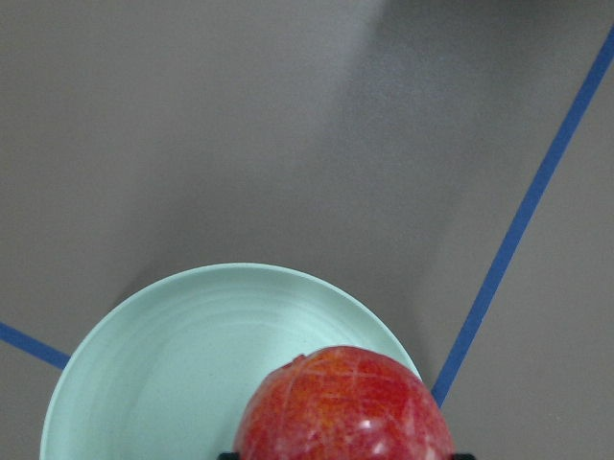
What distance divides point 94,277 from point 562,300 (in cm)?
30.5

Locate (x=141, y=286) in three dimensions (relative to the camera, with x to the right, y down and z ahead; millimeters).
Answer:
(-107, 37, 285)

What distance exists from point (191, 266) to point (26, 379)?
126 millimetres

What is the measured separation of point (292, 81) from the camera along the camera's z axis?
0.292 meters

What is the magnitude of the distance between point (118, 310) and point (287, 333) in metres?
0.100

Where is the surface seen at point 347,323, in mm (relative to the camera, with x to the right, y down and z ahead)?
(25, 58, 270)

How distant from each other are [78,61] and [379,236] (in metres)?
0.228

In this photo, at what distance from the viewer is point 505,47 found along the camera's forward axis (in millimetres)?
295

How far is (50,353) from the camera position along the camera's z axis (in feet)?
0.923

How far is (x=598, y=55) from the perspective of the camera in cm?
29.7

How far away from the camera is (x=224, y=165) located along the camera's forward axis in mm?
289

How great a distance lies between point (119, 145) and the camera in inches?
11.34

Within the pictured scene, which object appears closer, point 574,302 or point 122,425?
point 122,425

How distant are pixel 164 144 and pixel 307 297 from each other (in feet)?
0.446

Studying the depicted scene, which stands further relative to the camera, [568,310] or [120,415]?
[568,310]

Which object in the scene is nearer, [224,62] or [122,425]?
[122,425]

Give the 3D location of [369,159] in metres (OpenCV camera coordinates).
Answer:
(0.041, -0.045, 0.290)

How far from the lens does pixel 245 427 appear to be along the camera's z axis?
0.168m

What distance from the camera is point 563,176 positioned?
0.292m

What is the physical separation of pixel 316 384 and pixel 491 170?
19.8 cm

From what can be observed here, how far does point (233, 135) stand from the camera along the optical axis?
28.9 centimetres
